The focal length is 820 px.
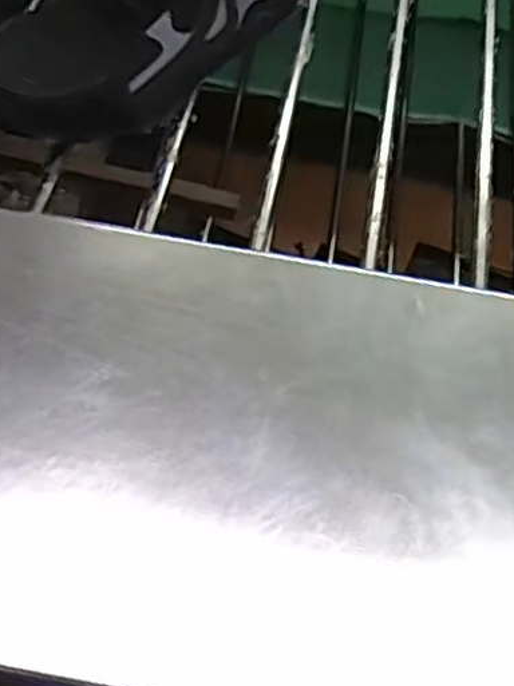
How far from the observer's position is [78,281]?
17.69 inches

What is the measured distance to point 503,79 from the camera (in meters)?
1.06

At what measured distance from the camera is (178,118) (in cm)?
56.1

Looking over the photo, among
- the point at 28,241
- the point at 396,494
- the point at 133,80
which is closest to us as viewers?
the point at 396,494

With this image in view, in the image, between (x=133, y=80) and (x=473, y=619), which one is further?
(x=133, y=80)

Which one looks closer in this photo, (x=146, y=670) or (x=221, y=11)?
(x=146, y=670)

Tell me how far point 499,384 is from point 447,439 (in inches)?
1.79

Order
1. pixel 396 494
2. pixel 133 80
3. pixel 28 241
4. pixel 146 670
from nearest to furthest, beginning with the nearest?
1. pixel 146 670
2. pixel 396 494
3. pixel 28 241
4. pixel 133 80

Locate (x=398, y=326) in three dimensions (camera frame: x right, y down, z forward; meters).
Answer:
(0.078, -0.009, 0.451)

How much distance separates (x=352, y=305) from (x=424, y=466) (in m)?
0.10

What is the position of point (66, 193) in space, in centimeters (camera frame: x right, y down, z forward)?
(-19.0, -15.0, 80.4)

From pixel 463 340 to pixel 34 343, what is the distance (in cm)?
23.1

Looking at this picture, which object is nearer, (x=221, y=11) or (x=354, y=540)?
(x=354, y=540)

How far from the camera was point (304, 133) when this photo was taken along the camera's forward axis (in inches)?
38.53

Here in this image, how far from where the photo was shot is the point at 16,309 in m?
0.44

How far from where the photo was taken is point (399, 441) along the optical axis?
0.42 m

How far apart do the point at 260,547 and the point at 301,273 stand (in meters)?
0.15

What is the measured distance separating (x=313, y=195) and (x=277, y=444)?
609 millimetres

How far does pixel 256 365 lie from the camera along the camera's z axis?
1.423ft

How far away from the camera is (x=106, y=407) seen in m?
0.41

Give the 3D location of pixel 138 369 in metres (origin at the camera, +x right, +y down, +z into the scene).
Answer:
(-0.062, 0.014, 0.427)

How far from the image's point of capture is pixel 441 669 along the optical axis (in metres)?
0.36

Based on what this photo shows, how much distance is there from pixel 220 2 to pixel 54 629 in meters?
0.40
